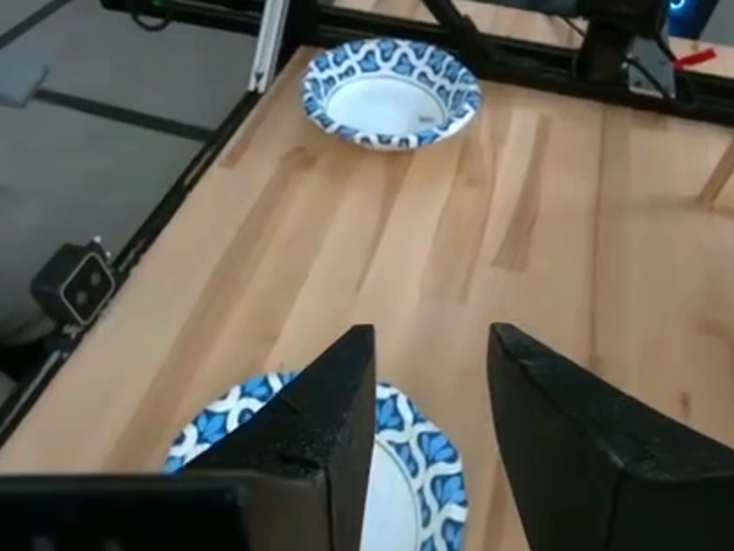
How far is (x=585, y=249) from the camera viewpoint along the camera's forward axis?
1.671 ft

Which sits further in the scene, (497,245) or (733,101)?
(733,101)

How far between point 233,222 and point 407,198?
6.47 inches

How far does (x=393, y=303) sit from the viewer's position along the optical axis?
470 millimetres

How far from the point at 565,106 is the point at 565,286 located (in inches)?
10.56

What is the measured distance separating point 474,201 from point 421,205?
51mm

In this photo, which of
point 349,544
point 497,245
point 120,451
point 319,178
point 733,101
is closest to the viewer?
point 349,544

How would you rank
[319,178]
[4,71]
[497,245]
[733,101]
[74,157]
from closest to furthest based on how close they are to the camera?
[497,245] → [319,178] → [733,101] → [4,71] → [74,157]

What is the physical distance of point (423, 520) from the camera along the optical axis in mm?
347

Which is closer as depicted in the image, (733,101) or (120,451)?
(120,451)

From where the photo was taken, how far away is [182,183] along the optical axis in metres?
0.559

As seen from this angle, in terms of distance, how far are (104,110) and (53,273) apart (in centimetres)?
194.5

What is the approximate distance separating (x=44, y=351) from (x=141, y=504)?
1.530 feet

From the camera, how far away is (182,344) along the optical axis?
1.461 feet

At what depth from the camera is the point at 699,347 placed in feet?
1.456

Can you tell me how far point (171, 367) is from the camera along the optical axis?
1.422ft

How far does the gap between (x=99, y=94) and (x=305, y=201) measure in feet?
6.533

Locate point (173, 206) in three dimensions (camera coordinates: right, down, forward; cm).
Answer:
(-18.0, -6.4, 54.0)

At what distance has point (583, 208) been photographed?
54.2 cm

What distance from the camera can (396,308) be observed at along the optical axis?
1.534 feet

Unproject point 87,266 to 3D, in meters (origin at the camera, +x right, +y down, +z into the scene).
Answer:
(-0.207, -0.007, 0.432)

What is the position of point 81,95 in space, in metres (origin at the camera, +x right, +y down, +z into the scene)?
(-1.070, -0.676, 2.171)

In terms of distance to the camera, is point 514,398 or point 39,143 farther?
point 39,143
